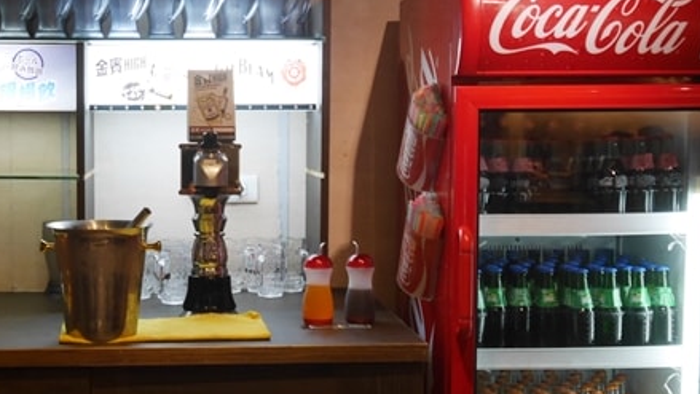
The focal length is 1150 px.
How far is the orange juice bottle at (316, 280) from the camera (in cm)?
243.7
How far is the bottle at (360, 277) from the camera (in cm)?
247.4
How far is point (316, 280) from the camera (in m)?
2.403
